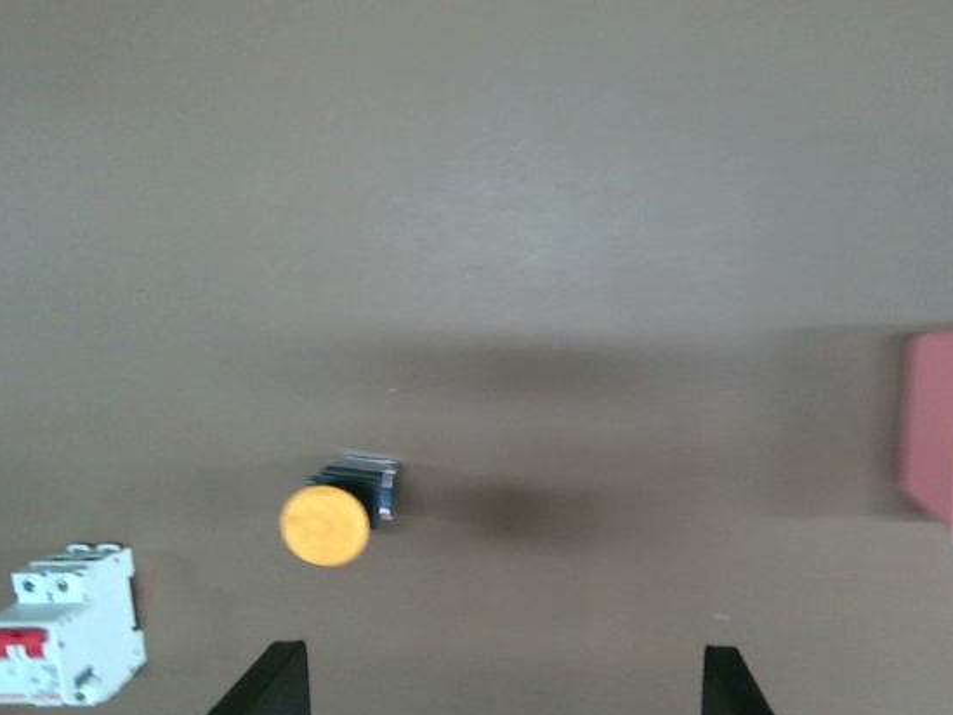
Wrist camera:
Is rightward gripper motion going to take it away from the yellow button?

yes

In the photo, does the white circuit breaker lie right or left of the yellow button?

left

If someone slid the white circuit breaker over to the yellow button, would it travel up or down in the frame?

up

